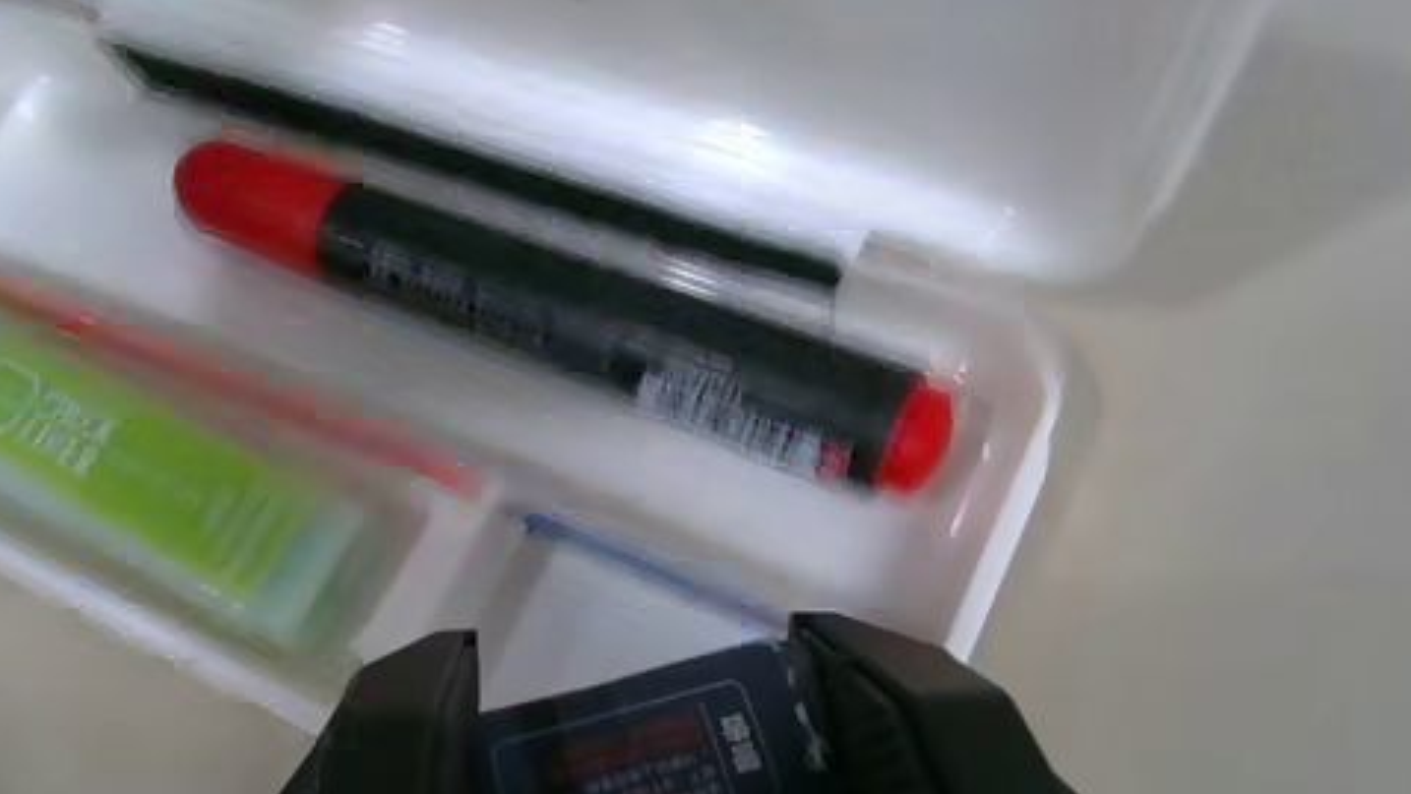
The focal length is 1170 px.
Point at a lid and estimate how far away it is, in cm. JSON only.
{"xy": [949, 51], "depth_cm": 12.4}
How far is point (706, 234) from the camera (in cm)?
16.6
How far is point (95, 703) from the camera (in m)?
0.180
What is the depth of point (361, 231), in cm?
17.3
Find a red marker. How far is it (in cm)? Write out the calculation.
Position in the image: (836, 414)
Edges: (544, 362), (580, 259)
Size in the image = sqrt((580 - 544)^2 + (362 - 259)^2) = 109 px
Real size ≈ 1.5 cm
Depth = focal length * real size / size in the image = 1170 * 1.5 / 109 = 16.1 cm
